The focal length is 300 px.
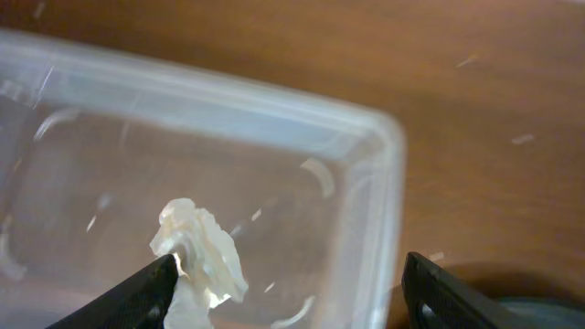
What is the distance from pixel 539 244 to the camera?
279 mm

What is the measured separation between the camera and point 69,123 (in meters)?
0.27

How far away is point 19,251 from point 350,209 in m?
0.29

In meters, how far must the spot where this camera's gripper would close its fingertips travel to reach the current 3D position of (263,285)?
0.18

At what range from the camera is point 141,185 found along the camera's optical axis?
269 millimetres

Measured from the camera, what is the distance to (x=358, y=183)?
28.0 cm

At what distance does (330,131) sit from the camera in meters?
0.29

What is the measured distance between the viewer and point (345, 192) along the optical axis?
0.910 ft

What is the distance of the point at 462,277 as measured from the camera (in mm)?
270

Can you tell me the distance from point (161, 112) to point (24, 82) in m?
0.13

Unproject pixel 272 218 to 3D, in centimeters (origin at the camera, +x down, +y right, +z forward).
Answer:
(4.9, -1.9, 27.0)

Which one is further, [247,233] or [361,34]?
[361,34]

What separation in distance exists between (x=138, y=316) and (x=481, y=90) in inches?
13.61

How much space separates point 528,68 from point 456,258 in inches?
8.44

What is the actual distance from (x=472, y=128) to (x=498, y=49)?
0.10 metres

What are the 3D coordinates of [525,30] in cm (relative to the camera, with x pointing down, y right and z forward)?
(-14.5, 25.0, 31.7)

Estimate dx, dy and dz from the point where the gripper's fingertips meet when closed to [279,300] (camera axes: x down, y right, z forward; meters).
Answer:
(0.085, -0.011, 0.164)

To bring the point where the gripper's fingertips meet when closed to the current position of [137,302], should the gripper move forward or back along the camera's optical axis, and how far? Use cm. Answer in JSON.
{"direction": "back", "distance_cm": 2.4}

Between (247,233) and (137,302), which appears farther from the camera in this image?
(247,233)

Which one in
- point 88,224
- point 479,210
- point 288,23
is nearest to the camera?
point 88,224

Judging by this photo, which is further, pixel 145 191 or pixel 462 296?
pixel 145 191

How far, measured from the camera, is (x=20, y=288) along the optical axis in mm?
250

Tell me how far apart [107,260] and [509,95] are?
0.42 metres

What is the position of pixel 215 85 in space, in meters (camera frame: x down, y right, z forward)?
(-0.078, -0.076, 0.288)

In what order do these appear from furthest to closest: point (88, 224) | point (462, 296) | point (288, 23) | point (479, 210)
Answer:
point (288, 23), point (479, 210), point (88, 224), point (462, 296)

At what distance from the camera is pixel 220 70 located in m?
0.29

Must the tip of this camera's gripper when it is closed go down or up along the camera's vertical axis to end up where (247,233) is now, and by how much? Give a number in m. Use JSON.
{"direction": "down", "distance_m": 0.028}
